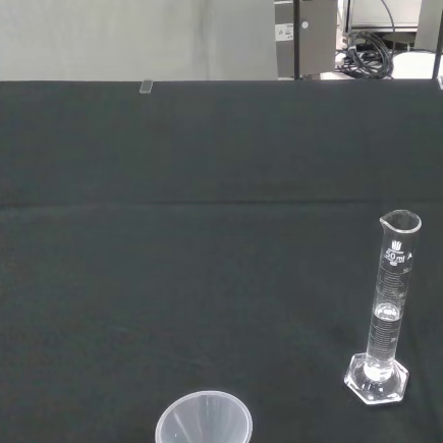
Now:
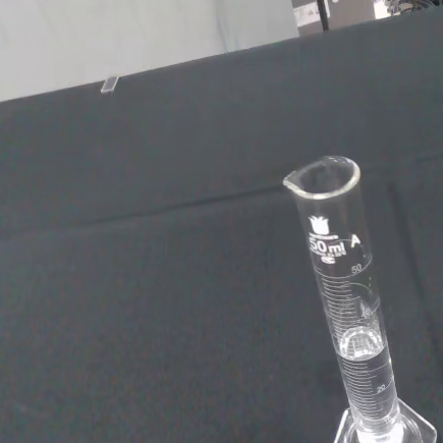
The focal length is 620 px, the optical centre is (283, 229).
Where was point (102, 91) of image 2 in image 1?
[140, 91]
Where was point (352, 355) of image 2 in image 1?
[383, 317]
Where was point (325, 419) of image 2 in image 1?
[338, 359]
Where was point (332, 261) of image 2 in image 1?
[395, 264]
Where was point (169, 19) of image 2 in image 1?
[155, 13]
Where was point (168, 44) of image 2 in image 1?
[149, 34]
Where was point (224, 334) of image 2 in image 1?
[266, 299]
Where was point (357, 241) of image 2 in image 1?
[411, 256]
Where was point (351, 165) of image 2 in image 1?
[416, 216]
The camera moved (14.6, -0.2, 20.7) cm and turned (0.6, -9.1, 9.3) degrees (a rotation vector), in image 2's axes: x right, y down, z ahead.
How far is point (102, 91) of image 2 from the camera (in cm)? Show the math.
In image 1: (140, 91)
Lens distortion: small
With the camera's turn undone = (140, 91) rotated by (-0.6, 9.1, -9.3) degrees = (221, 118)
Shift in x = 221 − 102 = 119 px
Pixels from centre = 221 − 283 = -62 px
Depth = (focal length × move right − pixels from centre × move ahead) / shift = (620 × 14.6 − (-62) × 20.7) / 119 = (9052 − (-1283.4)) / 119 = 10335.4 / 119 = 86.9 cm
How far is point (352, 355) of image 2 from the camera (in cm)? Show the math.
In image 1: (383, 317)
Lens distortion: small
With the camera's turn undone = (383, 317) rotated by (-0.6, 9.1, -9.3) degrees = (502, 301)
Shift in x = 502 − 352 = 150 px
Pixels from centre = 502 − 283 = 219 px
Depth = (focal length × move right − pixels from centre × move ahead) / shift = (620 × 14.6 − 219 × 20.7) / 150 = (9052 − 4533.3) / 150 = 4518.7 / 150 = 30.1 cm
